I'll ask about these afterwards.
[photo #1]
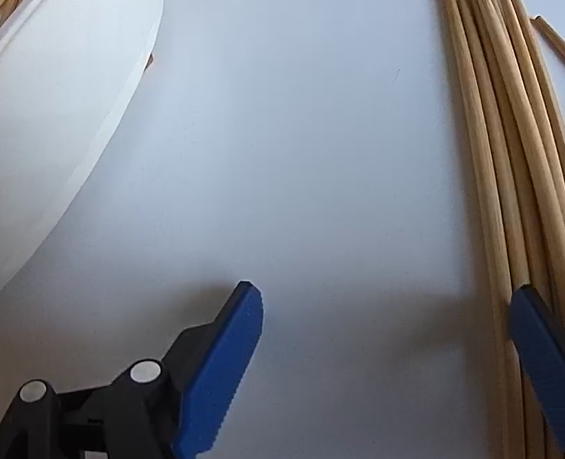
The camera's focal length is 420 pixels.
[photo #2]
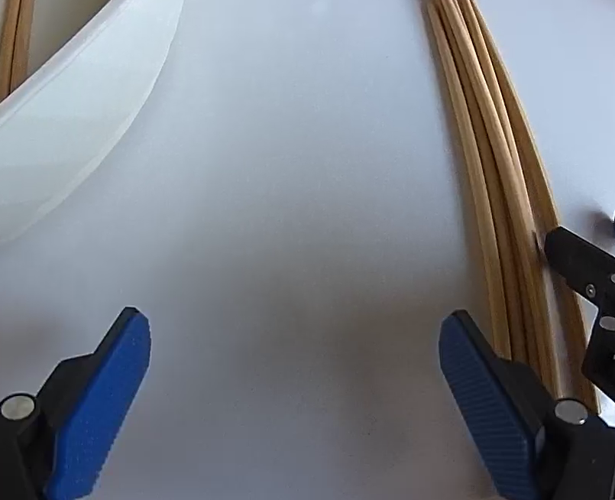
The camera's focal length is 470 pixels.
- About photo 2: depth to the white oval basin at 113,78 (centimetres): 12.8
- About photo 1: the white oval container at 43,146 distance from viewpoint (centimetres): 10.7
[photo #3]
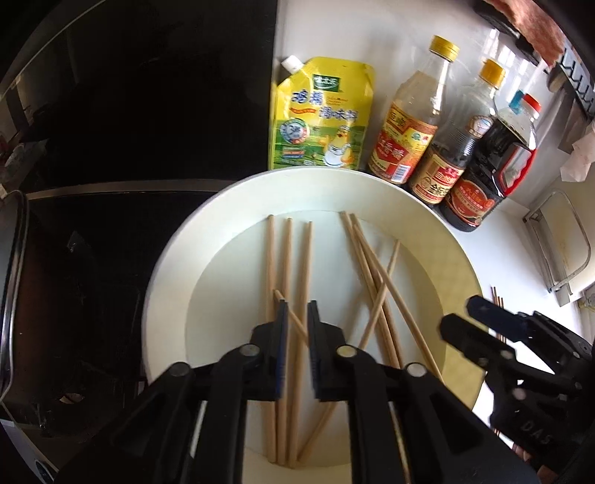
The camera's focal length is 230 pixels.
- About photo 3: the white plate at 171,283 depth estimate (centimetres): 15.8
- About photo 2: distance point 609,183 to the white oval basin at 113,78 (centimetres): 23.0
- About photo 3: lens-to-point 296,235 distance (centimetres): 23.7
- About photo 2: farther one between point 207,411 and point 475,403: point 207,411
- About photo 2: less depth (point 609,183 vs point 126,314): point 126,314
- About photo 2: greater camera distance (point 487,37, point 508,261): point 487,37
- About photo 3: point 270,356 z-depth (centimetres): 7.7
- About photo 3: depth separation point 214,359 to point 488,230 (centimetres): 16.5
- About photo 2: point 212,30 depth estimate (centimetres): 20.6
